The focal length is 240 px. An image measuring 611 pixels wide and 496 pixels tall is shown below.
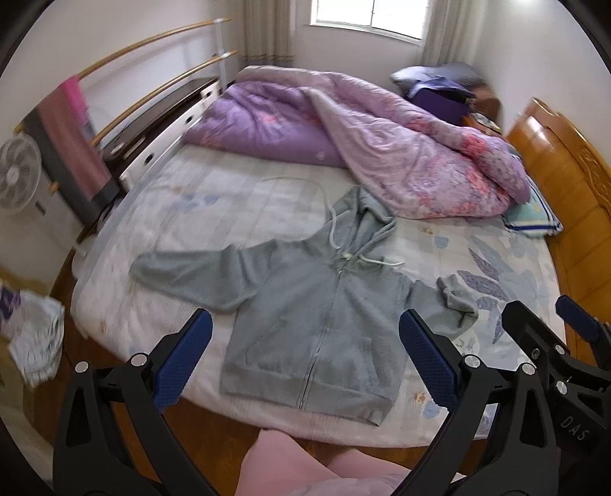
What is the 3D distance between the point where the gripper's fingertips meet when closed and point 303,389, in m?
0.41

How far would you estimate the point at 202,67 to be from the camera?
1.49 m

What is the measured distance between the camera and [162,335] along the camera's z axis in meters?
0.48

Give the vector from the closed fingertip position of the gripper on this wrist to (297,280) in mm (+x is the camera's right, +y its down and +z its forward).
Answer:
(-21, 53, 453)

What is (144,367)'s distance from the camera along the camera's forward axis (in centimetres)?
6.0

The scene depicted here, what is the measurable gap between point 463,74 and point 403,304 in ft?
7.74

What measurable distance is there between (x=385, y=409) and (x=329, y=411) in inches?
5.03

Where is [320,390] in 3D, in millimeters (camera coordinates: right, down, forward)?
(32, 315, 436)

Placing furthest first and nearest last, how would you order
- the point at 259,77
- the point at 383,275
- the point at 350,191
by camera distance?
1. the point at 259,77
2. the point at 350,191
3. the point at 383,275

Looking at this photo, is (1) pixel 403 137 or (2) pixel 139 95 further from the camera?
(2) pixel 139 95

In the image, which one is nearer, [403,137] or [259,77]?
[403,137]

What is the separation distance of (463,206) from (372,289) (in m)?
0.46

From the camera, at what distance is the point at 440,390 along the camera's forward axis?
64mm

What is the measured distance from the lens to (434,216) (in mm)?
707

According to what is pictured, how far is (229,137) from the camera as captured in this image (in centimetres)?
83.4

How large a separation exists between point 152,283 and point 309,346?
1.510ft

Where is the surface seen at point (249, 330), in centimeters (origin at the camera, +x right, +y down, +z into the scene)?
(-13.1, 19.6, 50.6)

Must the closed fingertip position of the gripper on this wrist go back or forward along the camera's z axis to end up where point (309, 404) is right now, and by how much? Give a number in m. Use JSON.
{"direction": "forward", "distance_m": 0.291}

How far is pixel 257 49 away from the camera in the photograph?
6.608ft

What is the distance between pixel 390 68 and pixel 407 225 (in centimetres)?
247.6

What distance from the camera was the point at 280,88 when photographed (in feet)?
3.17

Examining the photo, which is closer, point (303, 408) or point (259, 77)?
point (303, 408)

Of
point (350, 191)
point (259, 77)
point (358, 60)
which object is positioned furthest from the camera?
point (358, 60)

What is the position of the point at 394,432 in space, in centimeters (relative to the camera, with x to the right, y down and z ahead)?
(20.5, 43.1, 38.2)

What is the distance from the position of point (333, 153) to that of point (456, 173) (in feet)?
1.52

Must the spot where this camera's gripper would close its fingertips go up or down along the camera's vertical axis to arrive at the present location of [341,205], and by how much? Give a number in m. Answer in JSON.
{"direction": "up", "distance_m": 0.162}

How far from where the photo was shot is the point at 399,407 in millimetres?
416
